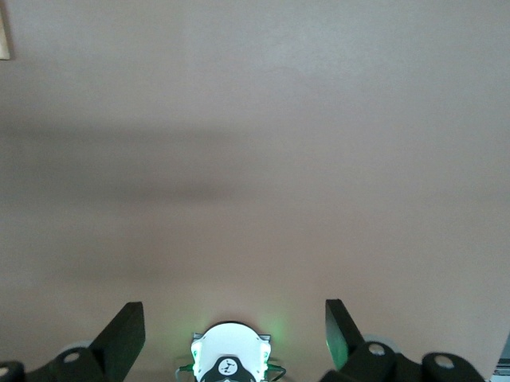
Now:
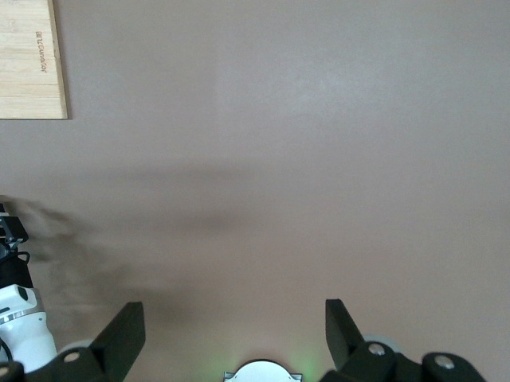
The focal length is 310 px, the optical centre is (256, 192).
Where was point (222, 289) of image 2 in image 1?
[191, 252]
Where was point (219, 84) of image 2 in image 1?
[187, 28]
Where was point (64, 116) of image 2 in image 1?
[6, 56]
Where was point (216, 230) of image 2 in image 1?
[184, 191]
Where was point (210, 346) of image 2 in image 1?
[179, 308]
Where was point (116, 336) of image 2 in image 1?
on the gripper
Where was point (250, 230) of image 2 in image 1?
[220, 192]
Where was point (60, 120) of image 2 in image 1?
[1, 60]
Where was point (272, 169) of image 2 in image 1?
[245, 127]
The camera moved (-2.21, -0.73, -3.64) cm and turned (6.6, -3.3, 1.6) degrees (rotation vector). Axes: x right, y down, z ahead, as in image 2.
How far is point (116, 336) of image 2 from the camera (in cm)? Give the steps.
Same point in image 1: it moves with the camera, so can't triangulate
Depth by eye ≈ 11.9 cm
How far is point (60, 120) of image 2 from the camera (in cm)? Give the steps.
Same point in image 1: (1, 60)
Lens distortion: small
With the camera's turn undone = (1, 60) rotated by (-6.6, 3.3, -1.6) degrees = (36, 111)
Shift in x = 36 - 60 = -24 px
Pixels from centre = 36 - 256 = -220 px
Depth = (focal length * move right - pixels from centre * move ahead) / shift = (310 * (-2.21) - (-220) * (-3.64)) / (-24) = (-685.1 - 800.8) / (-24) = -1485.9 / (-24) = 61.9 cm
